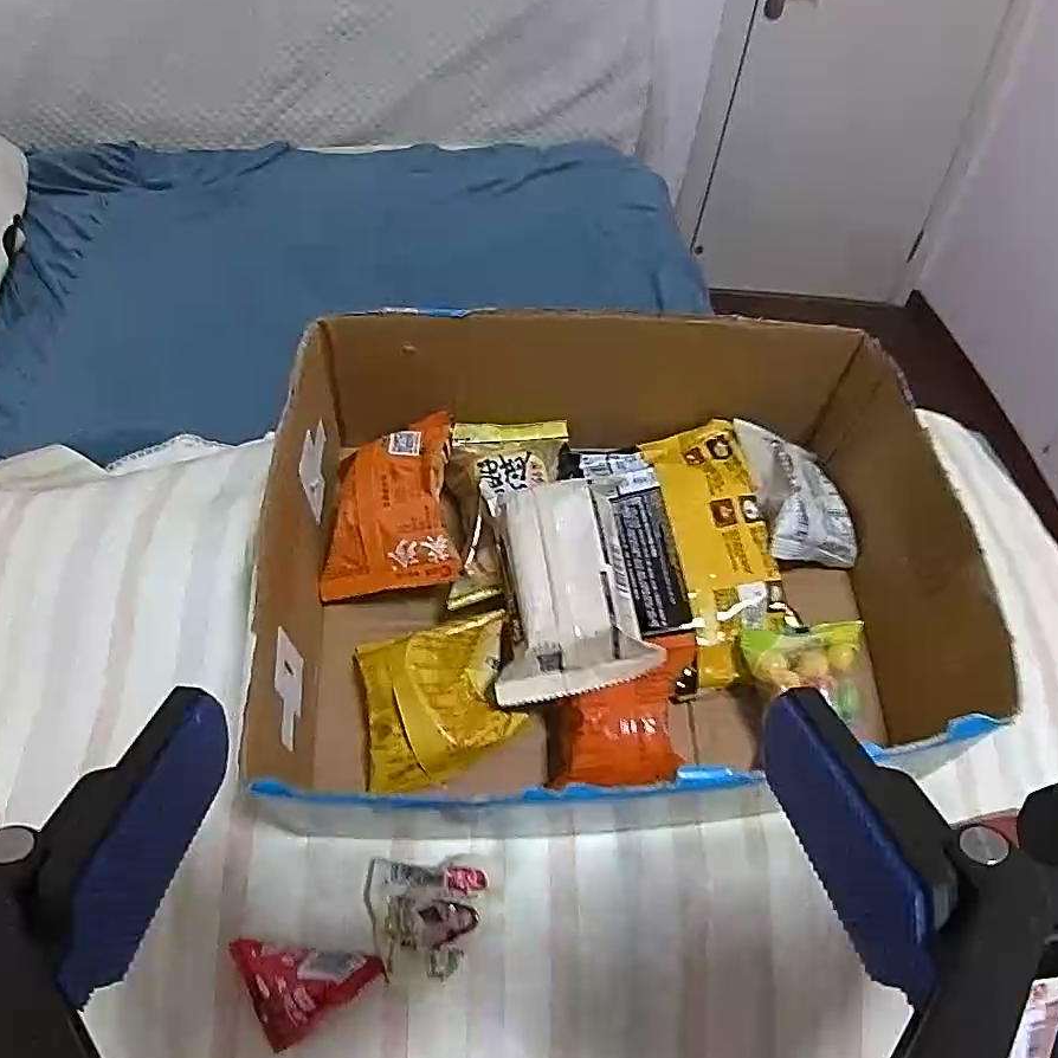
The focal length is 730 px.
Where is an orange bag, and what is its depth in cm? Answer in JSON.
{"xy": [387, 514], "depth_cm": 38.0}
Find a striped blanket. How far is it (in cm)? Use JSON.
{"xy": [14, 608], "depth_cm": 34.9}
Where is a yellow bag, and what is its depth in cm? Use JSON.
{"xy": [434, 709], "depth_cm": 32.3}
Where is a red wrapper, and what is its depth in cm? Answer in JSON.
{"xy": [298, 981], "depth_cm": 26.1}
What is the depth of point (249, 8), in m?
1.195
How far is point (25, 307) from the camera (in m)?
1.037
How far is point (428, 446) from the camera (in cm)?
40.2
